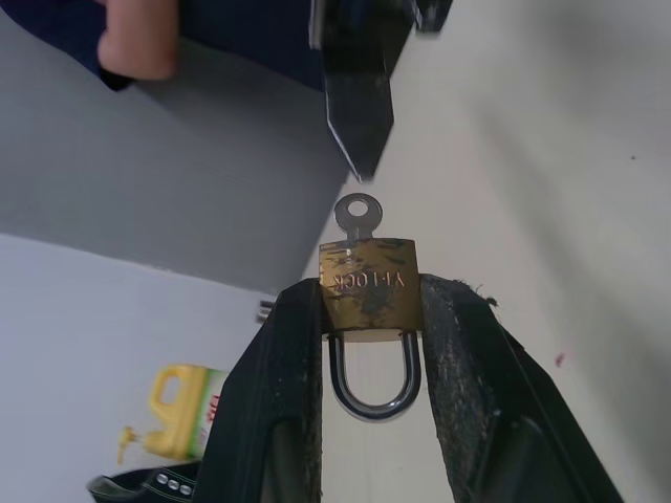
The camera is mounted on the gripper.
- Is it the silver key seen at (359, 216) or the point at (486, 130) that's closer to the camera? Return JSON.
- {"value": "silver key seen at (359, 216)"}
- the camera and the point at (314, 305) less than 20 centimeters apart? Return JSON.
- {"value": true}
- I want to know how far the brass padlock seen at (369, 288) is from the silver key seen at (359, 216). (Unit: centimeters) Return JSON.
- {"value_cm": 2.5}
- Can you tell how far the point at (624, 300) is from the camera, in centimeters? Return JSON.
- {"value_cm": 15.9}
- Are the camera and the brass padlock seen at (369, 288) separated by more than 12 centimeters? Return JSON.
- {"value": false}
- For this image, determine the depth of the point at (473, 451). (Unit: centimeters) Return JSON.
- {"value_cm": 6.4}
- How far off is the point at (524, 256) from the point at (78, 33), in centimeters? Return JSON.
- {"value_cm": 63.2}
